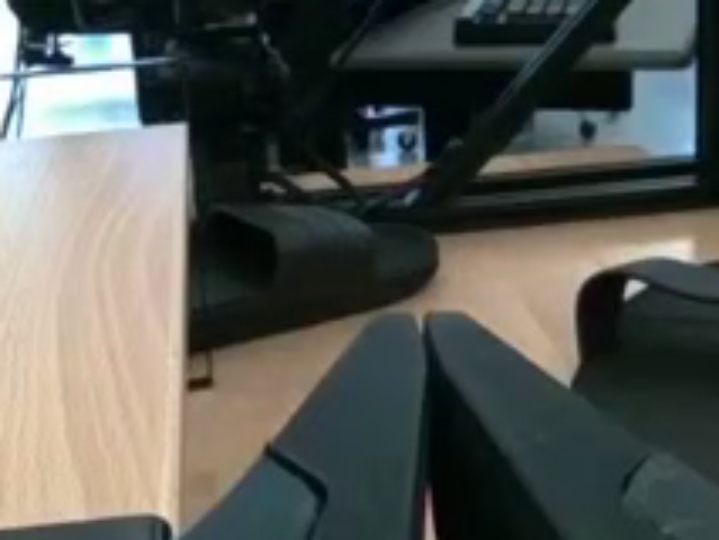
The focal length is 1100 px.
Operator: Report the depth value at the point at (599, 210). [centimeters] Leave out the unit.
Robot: 82.2
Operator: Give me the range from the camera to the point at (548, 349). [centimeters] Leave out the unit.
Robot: 63.0
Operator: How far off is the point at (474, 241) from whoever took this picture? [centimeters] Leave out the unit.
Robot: 79.3
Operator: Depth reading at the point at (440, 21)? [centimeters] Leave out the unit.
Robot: 120.7
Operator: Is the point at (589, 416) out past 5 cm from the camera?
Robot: Yes
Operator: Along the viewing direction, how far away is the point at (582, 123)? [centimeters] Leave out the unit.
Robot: 102.5
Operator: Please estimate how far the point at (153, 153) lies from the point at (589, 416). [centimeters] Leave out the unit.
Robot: 43.2
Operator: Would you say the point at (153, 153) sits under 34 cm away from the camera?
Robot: No
